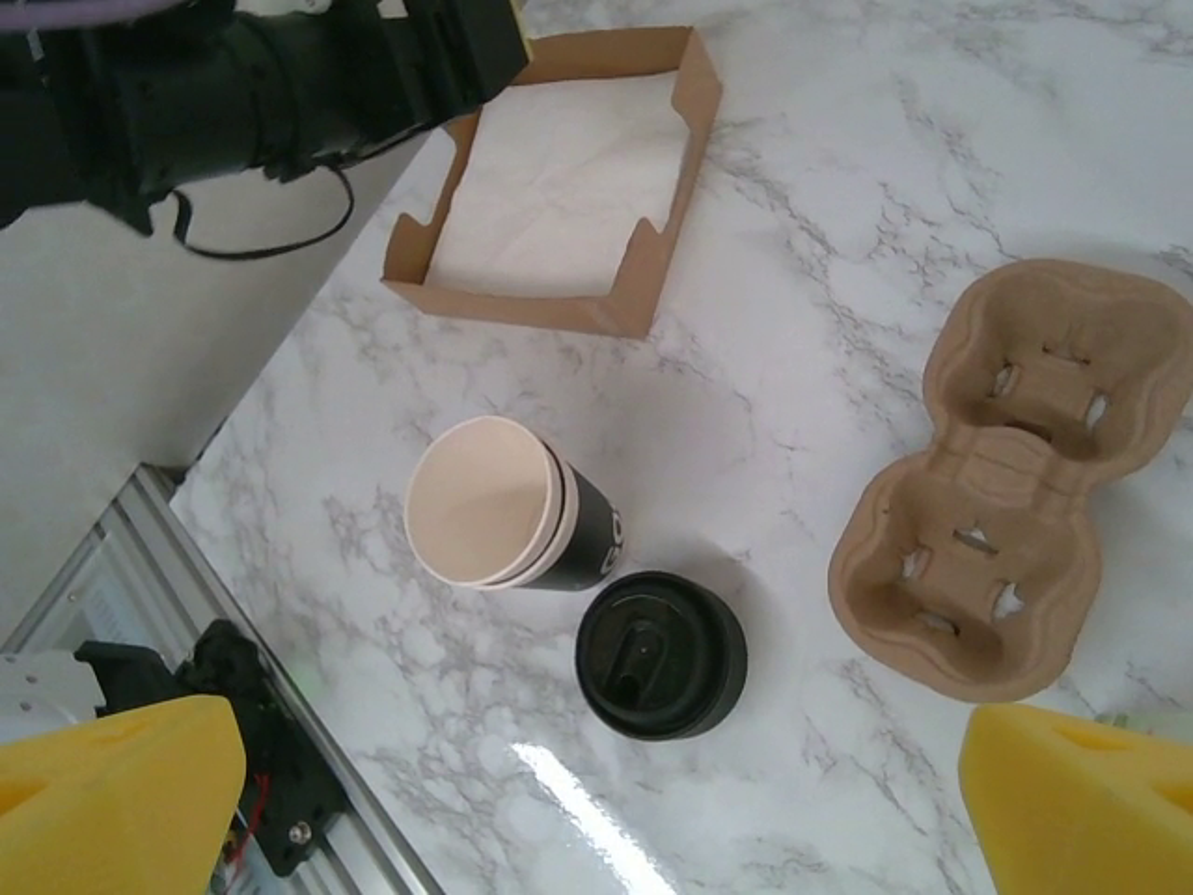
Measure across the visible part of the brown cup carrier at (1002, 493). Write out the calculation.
True size ~ 21.3 cm
Endpoints: (917, 679), (1105, 271)
Size in pixels = sqrt((1105 - 917)**2 + (679 - 271)**2) = 449 px
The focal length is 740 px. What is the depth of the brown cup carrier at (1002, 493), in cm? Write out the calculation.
Depth = focal length * true size / size in pixels = 740 * 21.3 / 449 = 35.1 cm
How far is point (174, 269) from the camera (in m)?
0.626
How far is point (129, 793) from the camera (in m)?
0.074
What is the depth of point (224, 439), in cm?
66.4
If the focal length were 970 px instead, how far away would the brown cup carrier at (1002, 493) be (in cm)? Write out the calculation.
Depth = focal length * true size / size in pixels = 970 * 21.3 / 449 = 46.0 cm
